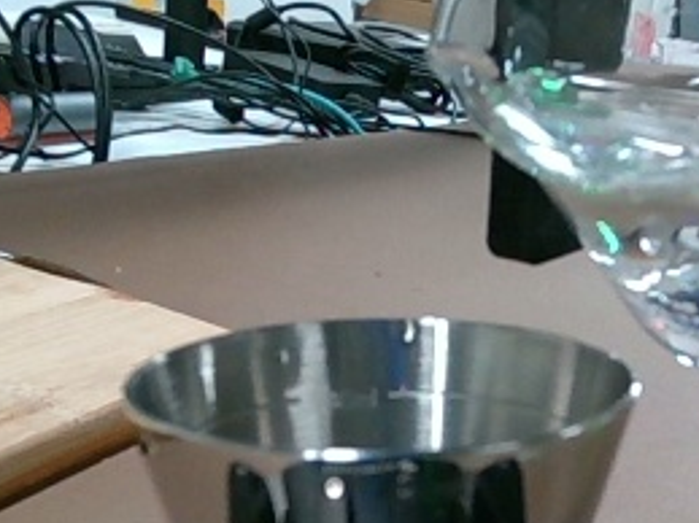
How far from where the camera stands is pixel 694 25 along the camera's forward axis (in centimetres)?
13.5

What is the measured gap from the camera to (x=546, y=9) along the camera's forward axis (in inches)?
5.56

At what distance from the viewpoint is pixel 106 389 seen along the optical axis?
349mm

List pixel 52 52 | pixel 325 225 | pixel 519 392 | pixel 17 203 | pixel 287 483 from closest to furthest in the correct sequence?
1. pixel 287 483
2. pixel 519 392
3. pixel 17 203
4. pixel 325 225
5. pixel 52 52

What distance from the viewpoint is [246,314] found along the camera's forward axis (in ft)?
1.573

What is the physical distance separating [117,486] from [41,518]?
0.027m

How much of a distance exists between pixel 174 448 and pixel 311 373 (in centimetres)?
2.9

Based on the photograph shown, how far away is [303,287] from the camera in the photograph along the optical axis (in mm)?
530

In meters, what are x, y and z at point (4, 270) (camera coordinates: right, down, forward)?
(-0.139, 0.005, 0.447)

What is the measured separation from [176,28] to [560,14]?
0.963 meters

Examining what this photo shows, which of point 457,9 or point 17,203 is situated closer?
point 457,9

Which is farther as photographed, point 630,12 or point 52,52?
point 52,52

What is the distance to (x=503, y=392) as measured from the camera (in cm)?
10.5

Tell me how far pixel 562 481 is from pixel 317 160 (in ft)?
2.502

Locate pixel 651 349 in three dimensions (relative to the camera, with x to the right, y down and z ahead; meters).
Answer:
(0.149, 0.043, 0.500)

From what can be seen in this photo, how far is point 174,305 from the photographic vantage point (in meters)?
0.480

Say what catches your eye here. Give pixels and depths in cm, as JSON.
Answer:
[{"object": "little steel jigger", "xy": [384, 486], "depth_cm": 7.4}]

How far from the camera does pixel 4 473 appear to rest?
1.000 ft
